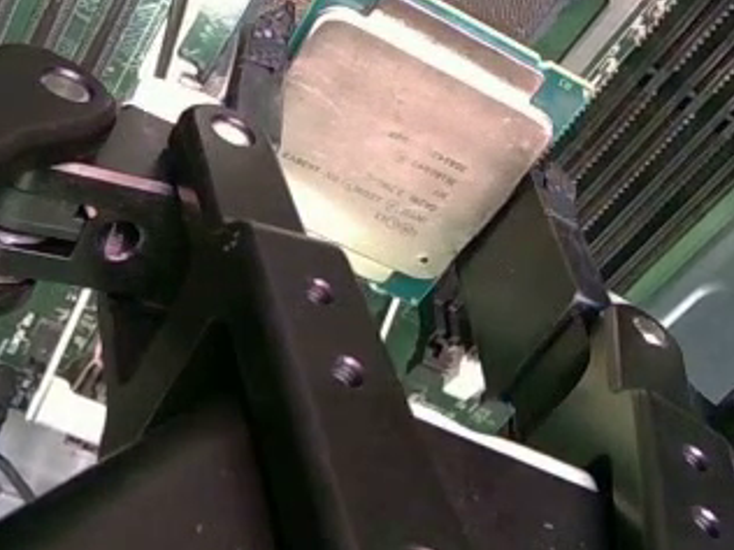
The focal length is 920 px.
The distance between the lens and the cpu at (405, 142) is 147 millimeters.
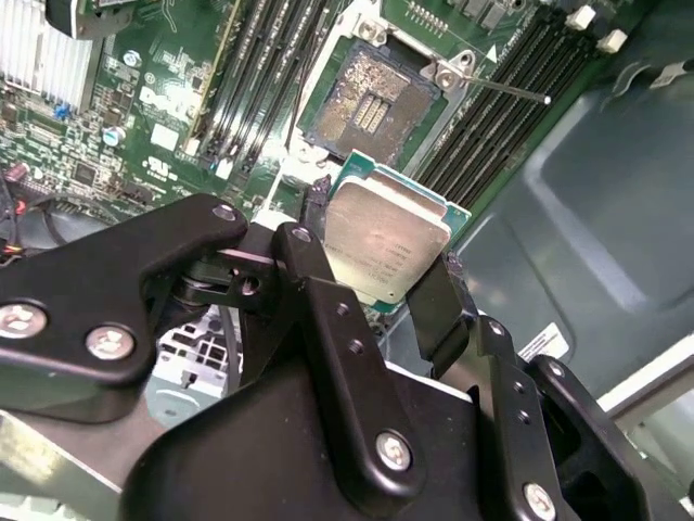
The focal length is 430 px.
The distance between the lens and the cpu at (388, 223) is 143 millimeters.
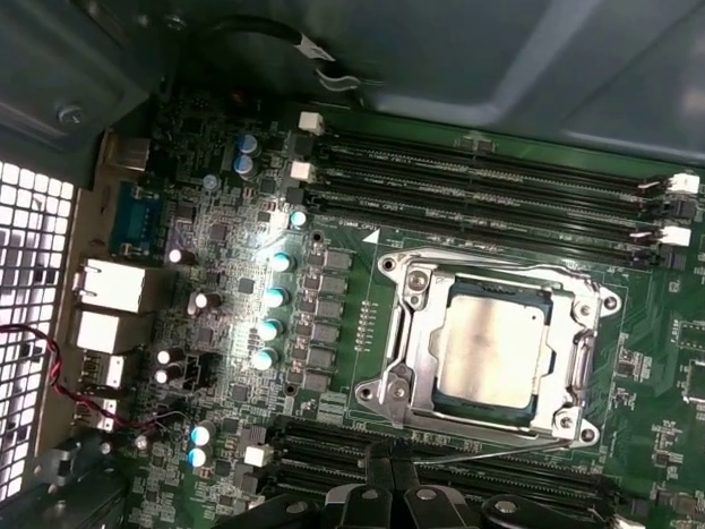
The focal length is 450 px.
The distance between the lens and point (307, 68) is 168 millimeters.
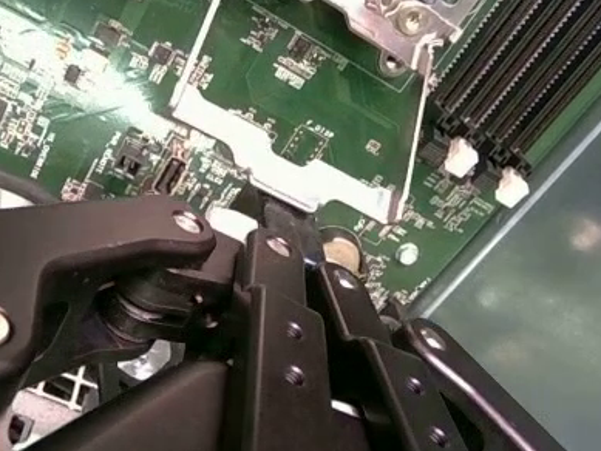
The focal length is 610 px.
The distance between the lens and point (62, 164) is 189 millimeters.
